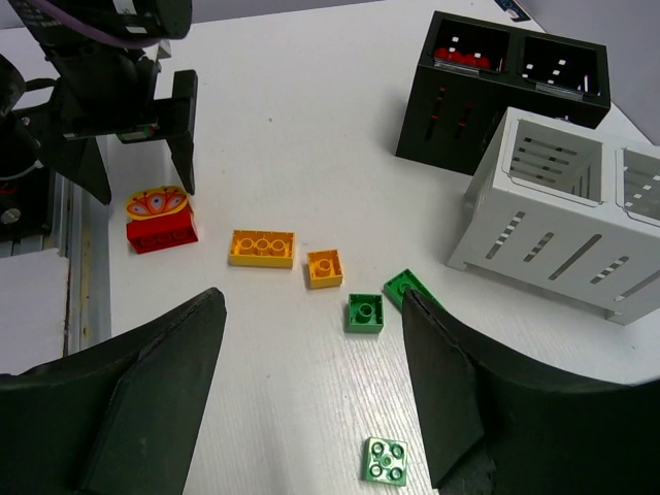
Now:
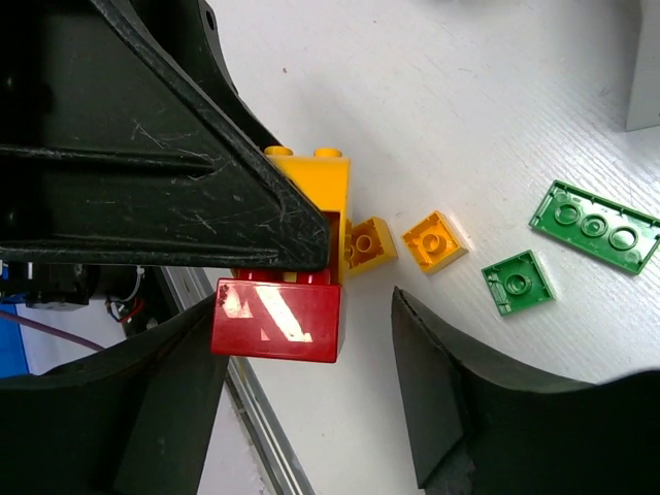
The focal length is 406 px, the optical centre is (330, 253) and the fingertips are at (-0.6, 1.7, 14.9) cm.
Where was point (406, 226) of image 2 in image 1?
[313, 249]
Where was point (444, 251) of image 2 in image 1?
[330, 274]
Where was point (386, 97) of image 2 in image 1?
[331, 177]
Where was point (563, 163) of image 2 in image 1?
[412, 264]
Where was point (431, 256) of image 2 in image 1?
[319, 274]
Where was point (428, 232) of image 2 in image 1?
[326, 259]
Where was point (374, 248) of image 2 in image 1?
[285, 251]
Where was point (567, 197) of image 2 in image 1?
[408, 280]
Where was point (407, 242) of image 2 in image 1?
[310, 258]
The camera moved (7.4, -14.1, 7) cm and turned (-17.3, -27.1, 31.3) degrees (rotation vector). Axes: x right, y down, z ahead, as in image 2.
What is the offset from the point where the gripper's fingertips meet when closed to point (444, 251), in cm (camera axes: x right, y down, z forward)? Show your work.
Match in image 1: (330, 274)
Lens distortion: small
Corrected for the turn = (330, 274) rotated by (17.3, 27.1, -31.3) degrees = (508, 86)
Parallax in y = 86 - 251 = -165 px
Pixels from centre = 86 - 253 = -167 px
Depth = (focal length · move down - pixels from centre · move ahead) / parallax = (406 · (-14.1) - (-167) · 7) / (-165) = (-5724.6 - (-1169)) / (-165) = -4555.6 / (-165) = 27.6 cm
Right of the camera = (x - centre x) · depth / focal length = (444 - 330) · 27.6 / 406 = 7.7 cm
Down from the camera = (y - centre y) · depth / focal length = (251 - 253) · 27.6 / 406 = -0.1 cm
Offset = (right, down, depth) - fingertips = (7.7, -0.1, 27.6) - (-0.6, 1.7, 14.9) = (8.3, -1.8, 12.7) cm
Between the fingers? no
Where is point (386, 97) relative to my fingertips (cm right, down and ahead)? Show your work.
Match in image 1: (331, 177)
Lens distortion: small
Corrected for the turn = (331, 177) rotated by (17.3, 27.1, -31.3) degrees = (451, -18)
Parallax in y = -18 - 97 = -115 px
Pixels from centre = -18 - 253 = -271 px
Depth = (focal length · move down - pixels from centre · move ahead) / parallax = (406 · (-14.1) - (-271) · 7) / (-115) = (-5724.6 - (-1897)) / (-115) = -3827.6 / (-115) = 33.3 cm
Right of the camera = (x - centre x) · depth / focal length = (386 - 330) · 33.3 / 406 = 4.6 cm
Down from the camera = (y - centre y) · depth / focal length = (97 - 253) · 33.3 / 406 = -12.8 cm
Offset = (right, down, depth) - fingertips = (4.6, -12.8, 33.3) - (-0.6, 1.7, 14.9) = (5.2, -14.5, 18.4) cm
Between the fingers? no
